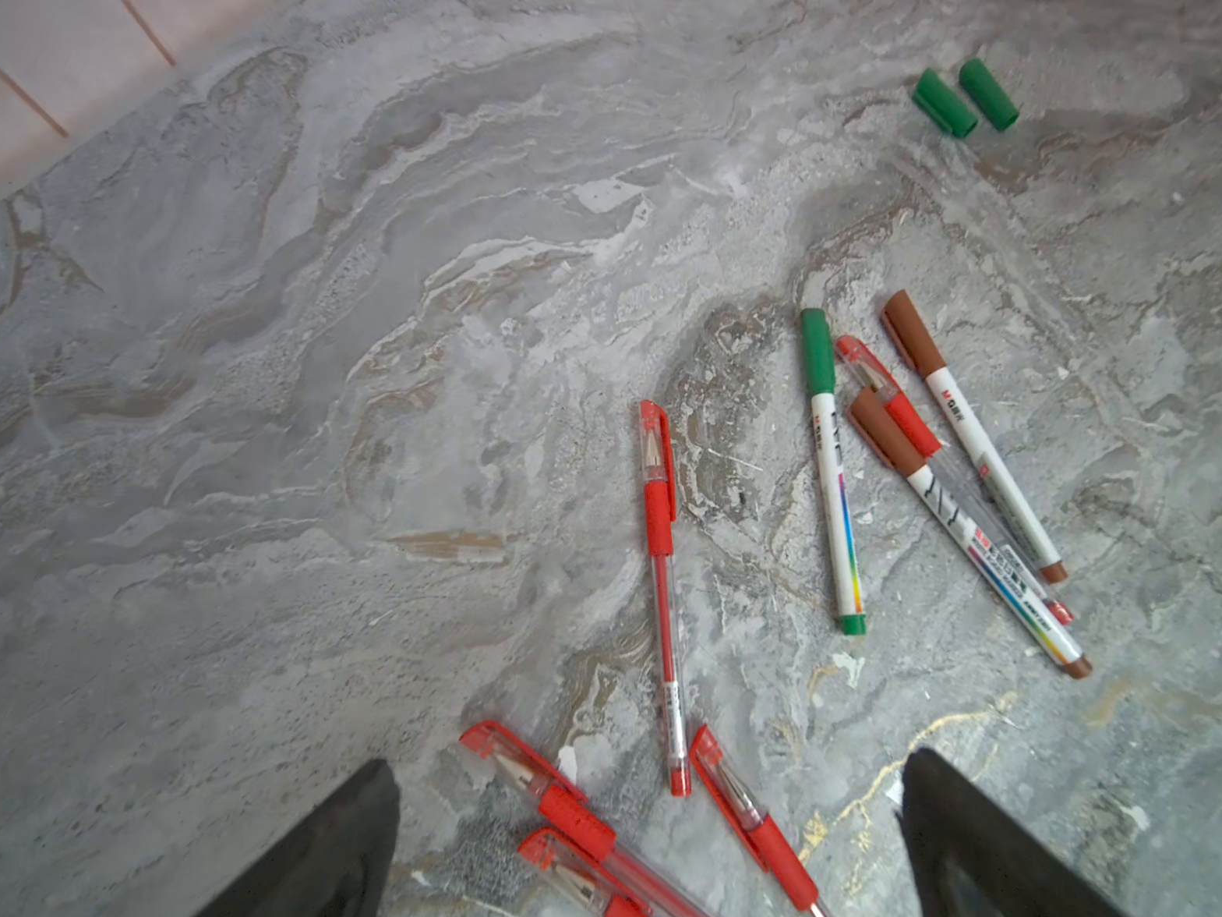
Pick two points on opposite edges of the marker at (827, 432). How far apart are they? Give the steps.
Real size ≈ 13.8 cm
Opposite edges: (813, 309), (852, 635)
Size in the image = √((852 − 813)² + (635 − 309)²) = 328 px
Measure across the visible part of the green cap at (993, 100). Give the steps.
Real size ≈ 4.2 cm
Opposite edges: (964, 64), (1011, 123)
Size in the image = √((1011 − 964)² + (123 − 64)²) = 75 px
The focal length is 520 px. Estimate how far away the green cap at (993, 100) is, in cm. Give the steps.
Depth = focal length × real size / size in the image = 520 × 4.2 / 75 = 29.1 cm
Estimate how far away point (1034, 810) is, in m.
0.20
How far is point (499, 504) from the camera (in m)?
0.22
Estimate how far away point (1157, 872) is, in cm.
20.0
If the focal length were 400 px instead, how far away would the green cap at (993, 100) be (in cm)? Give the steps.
Depth = focal length × real size / size in the image = 400 × 4.2 / 75 = 22.4 cm
